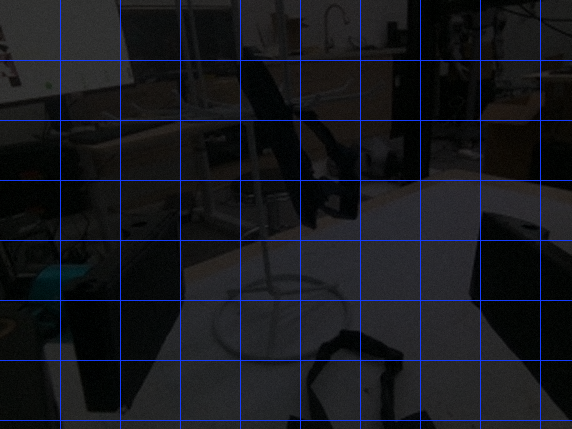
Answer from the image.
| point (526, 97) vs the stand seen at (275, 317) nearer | The stand seen at (275, 317). |
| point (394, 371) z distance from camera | 30 cm. |
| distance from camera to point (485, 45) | 343 cm. |
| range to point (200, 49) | 185 cm. |
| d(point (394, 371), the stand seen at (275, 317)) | 11 cm. |
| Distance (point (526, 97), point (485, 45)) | 158 cm. |
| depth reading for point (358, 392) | 30 cm. |
